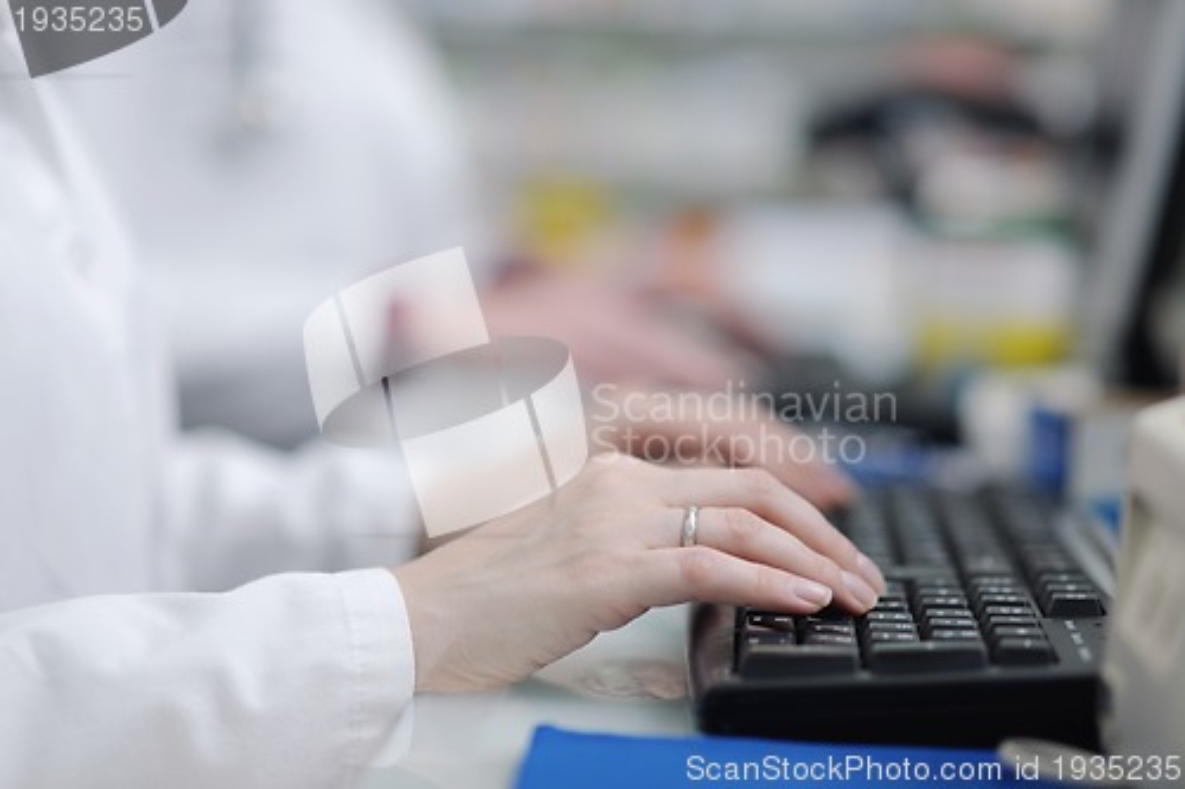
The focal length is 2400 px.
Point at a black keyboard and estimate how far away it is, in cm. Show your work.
Location: (923, 640)
Endpoints: (690, 678), (1103, 598)
Apparent span = sqrt((1103 - 690)**2 + (678 - 598)**2) = 421 px
True span ~ 17.0 cm
Depth = focal length * true span / apparent span = 2400 * 17.0 / 421 = 96.9 cm
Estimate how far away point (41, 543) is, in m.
1.108
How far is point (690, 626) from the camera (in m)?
1.057
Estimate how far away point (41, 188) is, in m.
1.199
